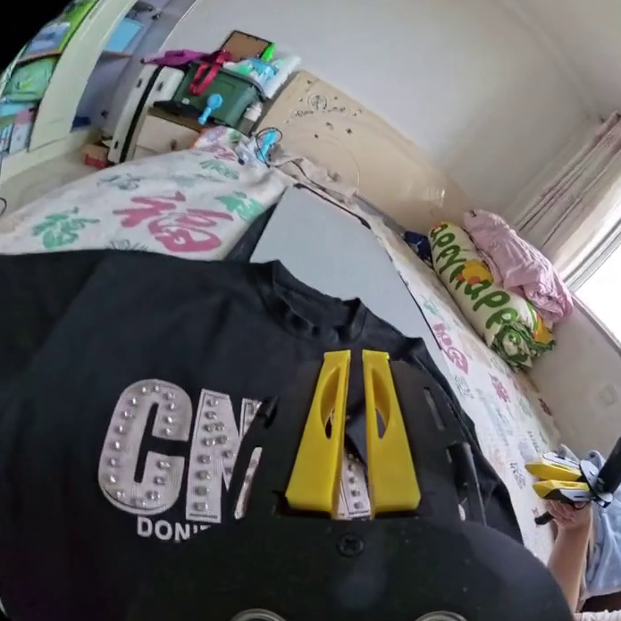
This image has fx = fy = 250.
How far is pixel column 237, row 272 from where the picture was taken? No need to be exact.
37 centimeters
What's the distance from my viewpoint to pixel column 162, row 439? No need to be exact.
17 centimeters
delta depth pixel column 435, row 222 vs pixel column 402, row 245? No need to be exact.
34 centimeters
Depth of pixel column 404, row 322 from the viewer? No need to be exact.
56 centimeters
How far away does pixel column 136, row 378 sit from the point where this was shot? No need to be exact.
19 centimeters
